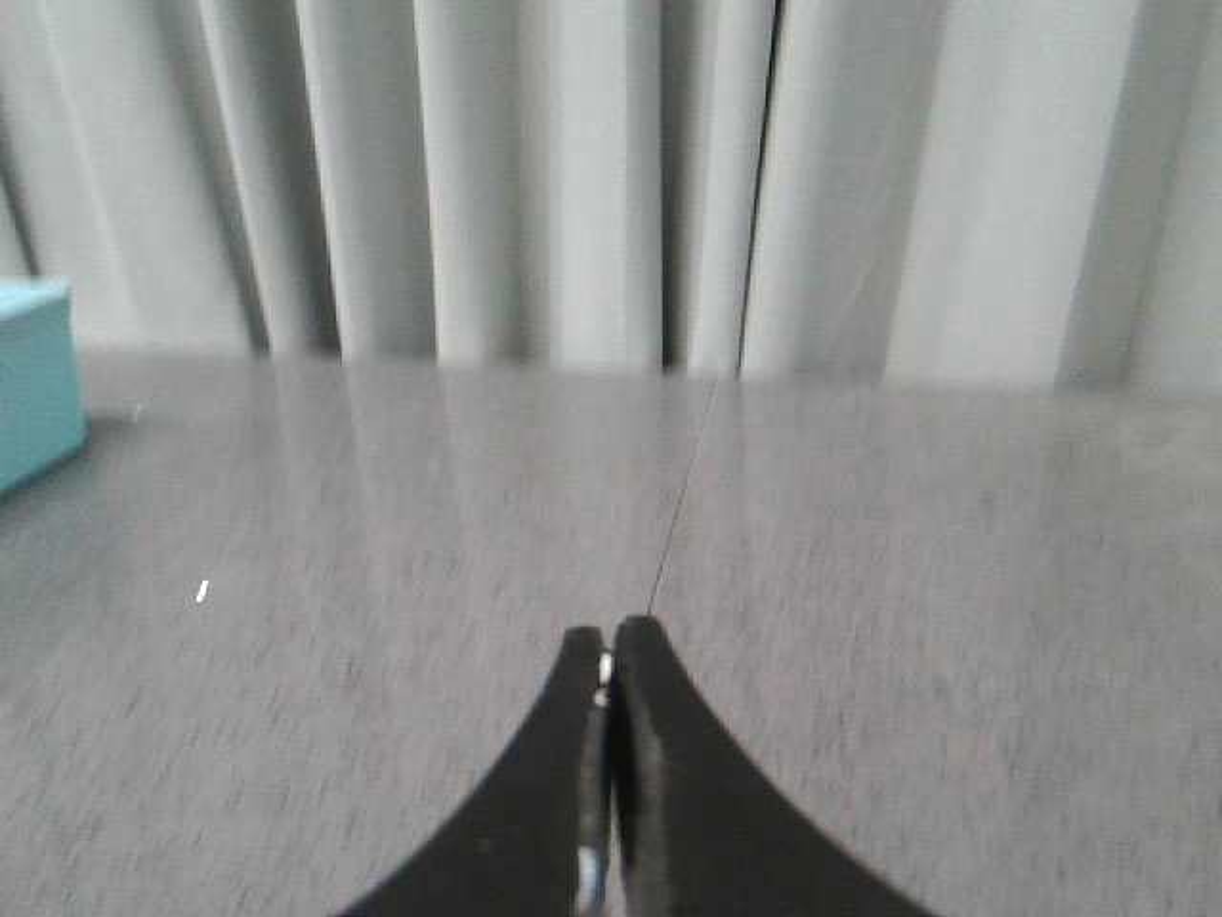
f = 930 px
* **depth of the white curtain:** 64.8 cm.
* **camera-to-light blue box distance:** 57.7 cm.
